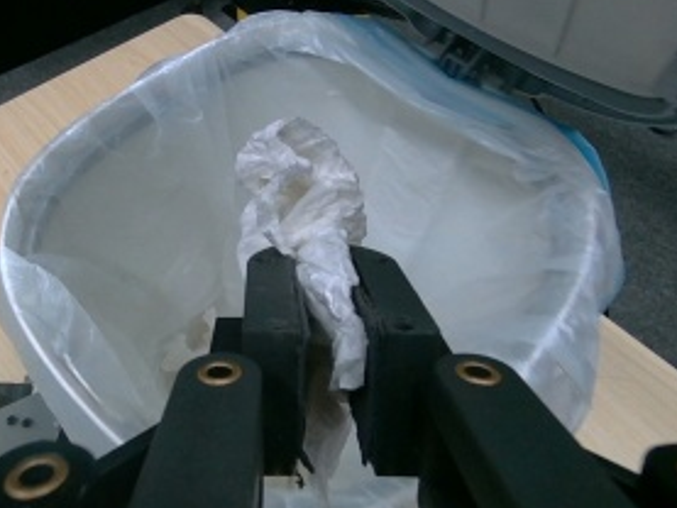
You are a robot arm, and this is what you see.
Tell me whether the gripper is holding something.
Yes, something is held between the gripper's jaws.
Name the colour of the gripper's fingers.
The gripper's fingers are black.
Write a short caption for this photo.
Gripper holding crumpled paper over a bin
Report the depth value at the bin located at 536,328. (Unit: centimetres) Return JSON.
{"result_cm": 18.1}
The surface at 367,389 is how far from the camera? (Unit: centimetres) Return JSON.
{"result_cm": 8.4}
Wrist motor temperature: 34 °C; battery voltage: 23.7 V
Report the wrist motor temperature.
The wrist motor temperature is 34 °C.
